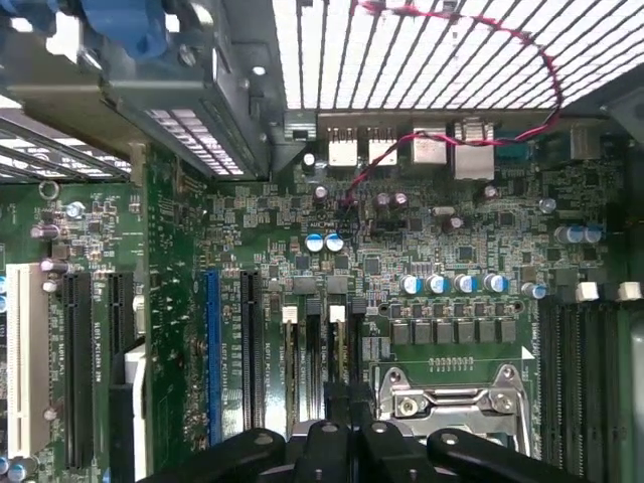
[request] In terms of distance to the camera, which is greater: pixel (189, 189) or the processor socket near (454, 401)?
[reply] the processor socket near (454, 401)
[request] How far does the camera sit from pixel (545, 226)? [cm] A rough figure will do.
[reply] 20 centimeters
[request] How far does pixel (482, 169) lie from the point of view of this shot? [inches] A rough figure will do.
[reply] 6 inches
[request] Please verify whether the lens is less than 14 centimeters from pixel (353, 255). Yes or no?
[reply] no
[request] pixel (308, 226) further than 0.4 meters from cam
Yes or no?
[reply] no
